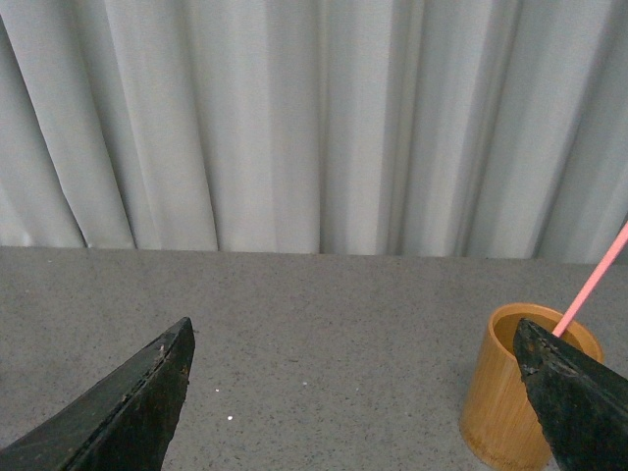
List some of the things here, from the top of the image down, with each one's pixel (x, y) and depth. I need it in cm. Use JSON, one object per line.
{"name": "gray curtain", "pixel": [437, 128], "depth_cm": 57.0}
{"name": "orange cup", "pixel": [498, 423], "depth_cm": 32.2}

